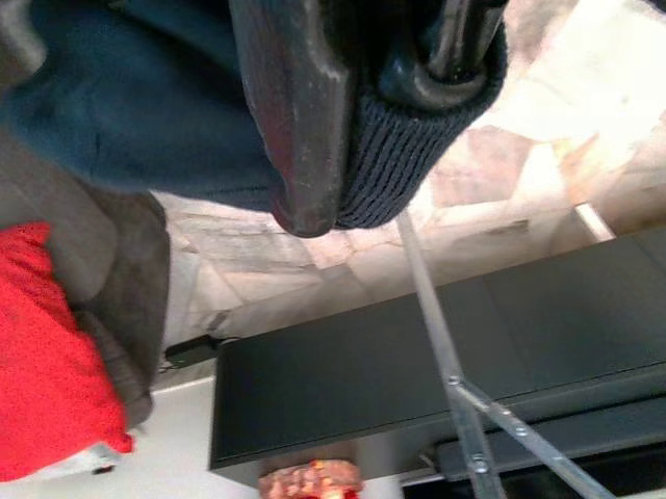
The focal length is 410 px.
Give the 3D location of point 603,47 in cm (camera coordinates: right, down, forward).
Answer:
(57.5, -44.9, 87.7)

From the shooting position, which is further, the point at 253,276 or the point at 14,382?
the point at 253,276

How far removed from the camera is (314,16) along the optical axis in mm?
76

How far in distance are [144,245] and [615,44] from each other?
1.081m

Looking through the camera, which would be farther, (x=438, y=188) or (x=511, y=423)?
(x=438, y=188)

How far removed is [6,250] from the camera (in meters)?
0.546

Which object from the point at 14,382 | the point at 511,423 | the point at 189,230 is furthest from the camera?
the point at 189,230

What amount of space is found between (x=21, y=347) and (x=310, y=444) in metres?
0.600

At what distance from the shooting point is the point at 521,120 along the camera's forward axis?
97.8cm

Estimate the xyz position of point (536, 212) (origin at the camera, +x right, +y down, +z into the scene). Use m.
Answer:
(0.604, -0.132, 1.229)

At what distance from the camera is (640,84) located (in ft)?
3.126

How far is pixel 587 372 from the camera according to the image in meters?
0.859

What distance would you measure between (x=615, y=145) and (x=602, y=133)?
0.237ft

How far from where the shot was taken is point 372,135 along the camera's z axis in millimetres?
66

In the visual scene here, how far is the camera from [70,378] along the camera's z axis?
582 mm

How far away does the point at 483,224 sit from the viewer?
1231mm

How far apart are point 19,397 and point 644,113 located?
4.601ft

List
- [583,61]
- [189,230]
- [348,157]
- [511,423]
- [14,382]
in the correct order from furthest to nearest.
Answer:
[189,230] > [583,61] > [14,382] > [511,423] > [348,157]

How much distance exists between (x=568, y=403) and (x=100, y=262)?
0.958 metres

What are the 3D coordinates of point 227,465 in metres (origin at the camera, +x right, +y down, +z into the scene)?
(-0.245, 0.479, 0.943)

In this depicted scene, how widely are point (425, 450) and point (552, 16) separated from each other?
39.31 inches

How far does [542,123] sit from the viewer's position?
3.259 ft

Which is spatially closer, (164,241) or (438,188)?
(164,241)
